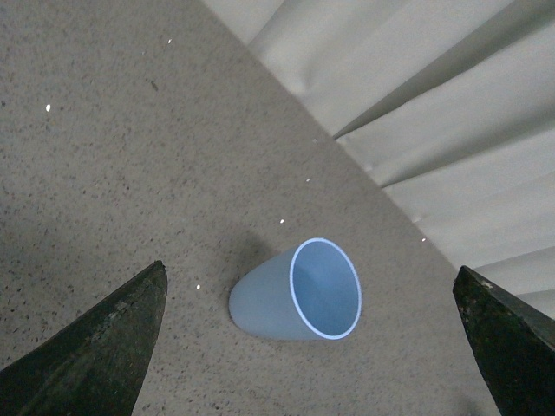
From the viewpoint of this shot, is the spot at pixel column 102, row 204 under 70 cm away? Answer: Yep
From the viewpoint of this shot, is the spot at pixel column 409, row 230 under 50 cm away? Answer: Nope
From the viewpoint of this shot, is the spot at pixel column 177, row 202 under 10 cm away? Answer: Nope
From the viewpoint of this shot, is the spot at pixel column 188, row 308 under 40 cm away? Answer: Yep
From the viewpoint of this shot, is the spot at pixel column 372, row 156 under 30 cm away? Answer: Nope
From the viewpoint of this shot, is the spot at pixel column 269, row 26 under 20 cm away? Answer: Nope
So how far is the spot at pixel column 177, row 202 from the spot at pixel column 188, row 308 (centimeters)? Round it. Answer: About 10 cm
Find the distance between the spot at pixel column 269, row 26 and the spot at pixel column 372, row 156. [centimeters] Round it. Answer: About 25 cm
